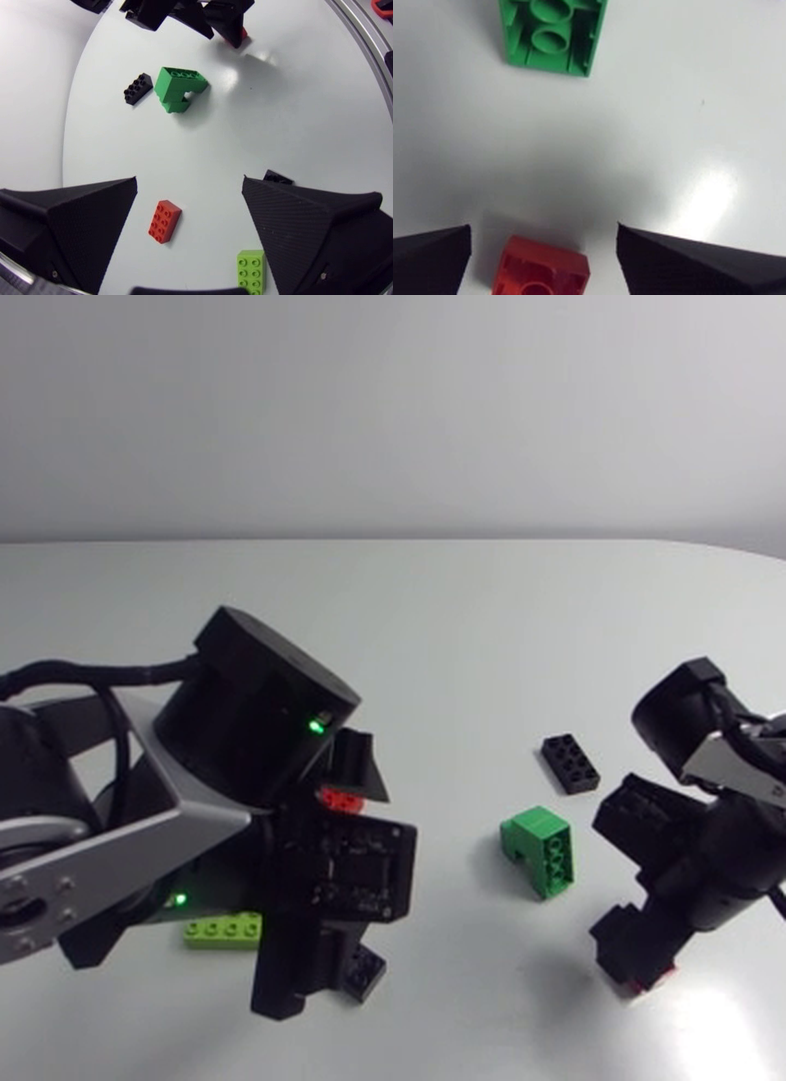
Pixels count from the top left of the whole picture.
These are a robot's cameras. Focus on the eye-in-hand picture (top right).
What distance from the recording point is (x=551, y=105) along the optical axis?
0.406 ft

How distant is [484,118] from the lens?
12.1cm

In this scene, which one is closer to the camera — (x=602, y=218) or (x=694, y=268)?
(x=694, y=268)

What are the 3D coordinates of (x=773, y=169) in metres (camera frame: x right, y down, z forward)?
(0.089, 0.010, 0.133)

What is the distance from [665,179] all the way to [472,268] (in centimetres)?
9.0

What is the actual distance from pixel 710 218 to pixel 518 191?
0.276 feet

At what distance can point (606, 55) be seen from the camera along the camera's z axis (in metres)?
0.125

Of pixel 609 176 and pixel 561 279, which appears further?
pixel 609 176

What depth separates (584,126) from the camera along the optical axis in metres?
0.125

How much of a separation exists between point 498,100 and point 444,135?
0.089 feet

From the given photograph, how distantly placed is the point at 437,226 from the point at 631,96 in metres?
0.098

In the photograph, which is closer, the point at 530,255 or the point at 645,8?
the point at 530,255

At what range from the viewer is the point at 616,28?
125mm

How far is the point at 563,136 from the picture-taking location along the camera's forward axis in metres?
0.124

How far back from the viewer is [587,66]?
112 mm

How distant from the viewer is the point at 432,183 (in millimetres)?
120

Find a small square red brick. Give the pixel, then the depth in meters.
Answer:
[536, 289], 0.106 meters

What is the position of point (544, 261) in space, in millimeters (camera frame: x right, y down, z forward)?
(-15, 40, 105)
